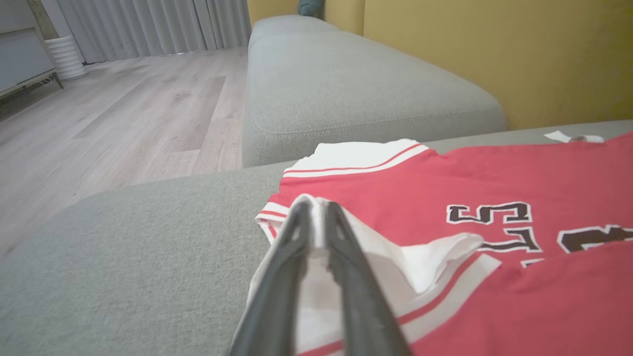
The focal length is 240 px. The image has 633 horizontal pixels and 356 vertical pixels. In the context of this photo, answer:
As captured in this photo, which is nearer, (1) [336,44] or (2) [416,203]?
(2) [416,203]

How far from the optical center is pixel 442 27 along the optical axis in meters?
0.697

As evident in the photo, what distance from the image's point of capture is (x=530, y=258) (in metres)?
0.152

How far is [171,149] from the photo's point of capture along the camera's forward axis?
1.061m

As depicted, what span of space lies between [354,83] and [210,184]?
386 millimetres

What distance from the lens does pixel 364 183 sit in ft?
0.761

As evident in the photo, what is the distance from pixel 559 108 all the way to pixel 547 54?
10.7 cm

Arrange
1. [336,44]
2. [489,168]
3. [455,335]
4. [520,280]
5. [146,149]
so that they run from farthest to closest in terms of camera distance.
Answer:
[146,149], [336,44], [489,168], [520,280], [455,335]

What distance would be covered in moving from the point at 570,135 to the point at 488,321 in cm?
33.7

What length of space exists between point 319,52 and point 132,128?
43.64 inches

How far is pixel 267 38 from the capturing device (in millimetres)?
1108

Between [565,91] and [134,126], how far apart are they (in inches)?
66.29

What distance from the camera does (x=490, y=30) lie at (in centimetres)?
54.6

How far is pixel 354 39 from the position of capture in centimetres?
95.0

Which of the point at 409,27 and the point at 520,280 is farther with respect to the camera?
the point at 409,27

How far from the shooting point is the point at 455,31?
25.65 inches

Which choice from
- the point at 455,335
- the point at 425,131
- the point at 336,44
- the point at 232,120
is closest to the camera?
the point at 455,335

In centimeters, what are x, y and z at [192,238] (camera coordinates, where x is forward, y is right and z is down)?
(19.5, -10.0, 4.1)

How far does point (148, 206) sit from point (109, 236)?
42 millimetres

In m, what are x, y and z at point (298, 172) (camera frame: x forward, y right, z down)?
(0.248, -0.017, -0.016)

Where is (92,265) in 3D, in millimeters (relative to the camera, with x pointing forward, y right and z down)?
(181, -174, 60)

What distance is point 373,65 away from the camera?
23.46 inches

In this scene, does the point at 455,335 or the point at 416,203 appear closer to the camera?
the point at 455,335
